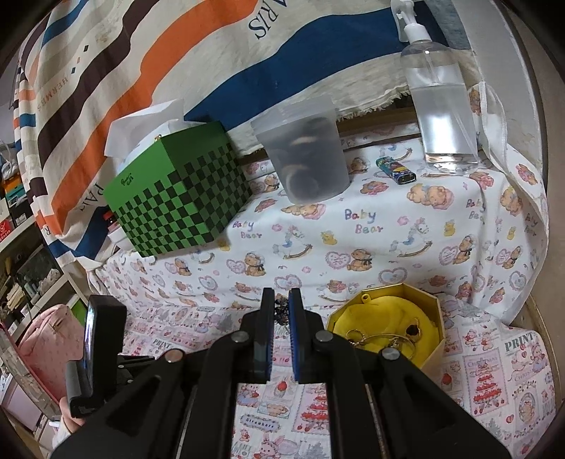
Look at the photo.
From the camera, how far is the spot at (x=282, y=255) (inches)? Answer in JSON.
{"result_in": 10.0}

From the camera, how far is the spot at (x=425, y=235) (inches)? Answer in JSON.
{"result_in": 7.1}

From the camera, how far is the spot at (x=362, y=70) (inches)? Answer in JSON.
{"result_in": 6.3}

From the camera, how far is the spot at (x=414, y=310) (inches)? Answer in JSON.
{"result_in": 7.1}

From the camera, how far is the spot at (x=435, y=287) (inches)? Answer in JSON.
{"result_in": 8.4}

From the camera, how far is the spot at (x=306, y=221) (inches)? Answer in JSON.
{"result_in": 8.6}

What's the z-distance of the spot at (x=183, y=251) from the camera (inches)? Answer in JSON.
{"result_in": 11.7}

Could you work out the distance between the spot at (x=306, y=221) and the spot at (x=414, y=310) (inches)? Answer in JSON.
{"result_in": 5.7}

